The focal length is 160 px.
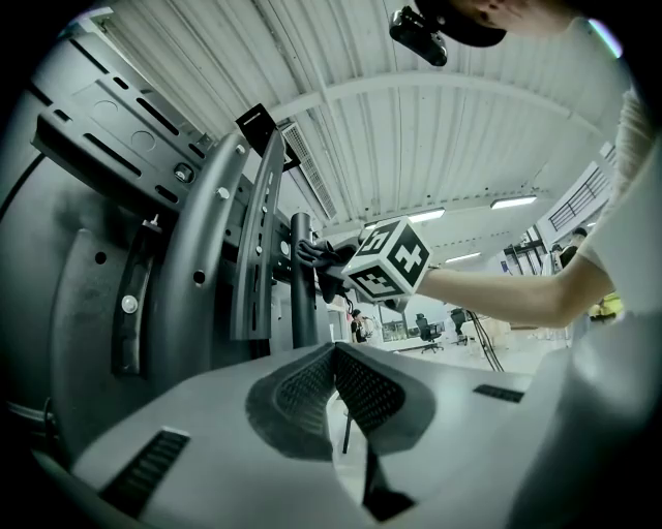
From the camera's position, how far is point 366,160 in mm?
1557

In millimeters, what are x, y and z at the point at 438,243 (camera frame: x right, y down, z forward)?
(2733, -582, 3537)

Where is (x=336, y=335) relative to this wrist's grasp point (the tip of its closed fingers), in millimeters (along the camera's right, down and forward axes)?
(69, 910, 1953)

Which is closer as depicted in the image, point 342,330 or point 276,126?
point 276,126

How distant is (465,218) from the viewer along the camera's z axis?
260.9 cm

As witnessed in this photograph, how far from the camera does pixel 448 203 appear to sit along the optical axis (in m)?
2.162

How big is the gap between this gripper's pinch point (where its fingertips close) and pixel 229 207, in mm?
171

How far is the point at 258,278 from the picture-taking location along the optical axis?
230 mm

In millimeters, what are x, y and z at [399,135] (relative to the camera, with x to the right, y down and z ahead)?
(710, -1352, 1269)

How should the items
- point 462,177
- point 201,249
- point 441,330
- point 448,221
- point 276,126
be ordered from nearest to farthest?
point 201,249, point 276,126, point 462,177, point 448,221, point 441,330

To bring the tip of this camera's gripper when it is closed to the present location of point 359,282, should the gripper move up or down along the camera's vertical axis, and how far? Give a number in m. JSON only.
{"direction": "up", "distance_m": 0.033}

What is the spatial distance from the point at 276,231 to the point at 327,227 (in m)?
2.422

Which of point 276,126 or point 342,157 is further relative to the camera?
point 342,157

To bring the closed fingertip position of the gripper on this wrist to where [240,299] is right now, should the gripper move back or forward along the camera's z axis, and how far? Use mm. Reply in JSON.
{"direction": "forward", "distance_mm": 77}

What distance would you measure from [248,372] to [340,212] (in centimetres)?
247.6

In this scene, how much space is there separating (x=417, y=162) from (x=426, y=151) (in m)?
0.179

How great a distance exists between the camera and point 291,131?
101.2 cm

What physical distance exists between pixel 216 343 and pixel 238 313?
6.3 centimetres

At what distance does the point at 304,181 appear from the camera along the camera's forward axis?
1469 millimetres

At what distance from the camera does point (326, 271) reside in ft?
0.908

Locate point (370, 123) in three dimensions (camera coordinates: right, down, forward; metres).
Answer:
(0.378, -1.364, 1.164)

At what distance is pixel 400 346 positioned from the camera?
4423 mm

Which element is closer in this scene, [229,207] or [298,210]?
[229,207]

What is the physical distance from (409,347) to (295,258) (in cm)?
538.1

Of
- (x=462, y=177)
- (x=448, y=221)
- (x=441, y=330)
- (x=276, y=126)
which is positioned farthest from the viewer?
(x=441, y=330)

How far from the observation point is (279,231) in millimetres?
326

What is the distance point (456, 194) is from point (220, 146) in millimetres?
3043
